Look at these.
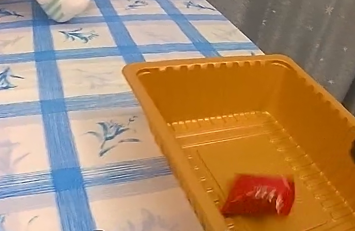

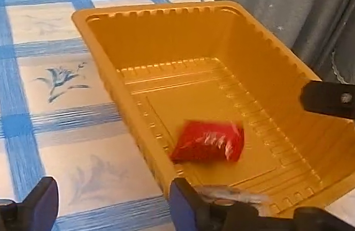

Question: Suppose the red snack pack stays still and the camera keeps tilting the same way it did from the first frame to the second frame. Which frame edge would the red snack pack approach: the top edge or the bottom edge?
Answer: The top edge.

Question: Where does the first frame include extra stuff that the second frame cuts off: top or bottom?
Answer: Top.

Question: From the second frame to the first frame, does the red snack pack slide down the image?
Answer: Yes.

